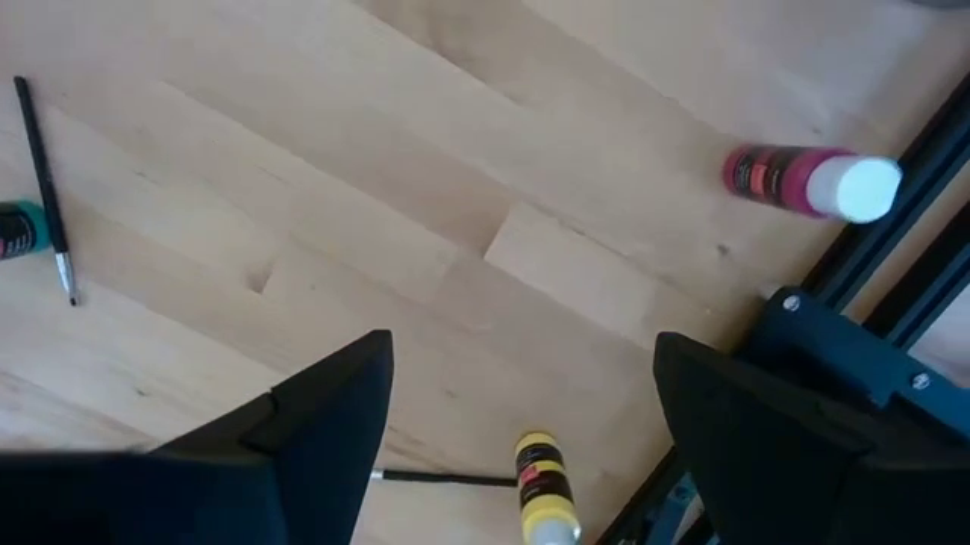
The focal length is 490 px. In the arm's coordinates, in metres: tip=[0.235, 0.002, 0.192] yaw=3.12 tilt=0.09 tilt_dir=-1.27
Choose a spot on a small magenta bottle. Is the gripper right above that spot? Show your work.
Small magenta bottle: at (823, 182)
Spot straight below the gripper: (509, 209)
Error right in the image ≈ 0.136 m
Error up in the image ≈ 0.026 m
Image right, in the arm's axes = (cos(yaw), sin(yaw)) = (cos(3.12), sin(3.12)) = (-1.000, 0.022)
Image up, in the arm's axes = (-sin(yaw), cos(yaw)) = (-0.022, -1.000)
Move = error right · image right + error up · image up = 0.136 · (-1.000, 0.022) + 0.026 · (-0.022, -1.000) = (-0.137, -0.023) m
Goal = tip + move = (0.235, 0.002) + (-0.137, -0.023) = (0.098, -0.021) m
Length of the move = √((-0.137)² + (-0.023)²) = 0.139 m
Lined up (within 0.02 m)? 0.139 ≥ 0.02, so no
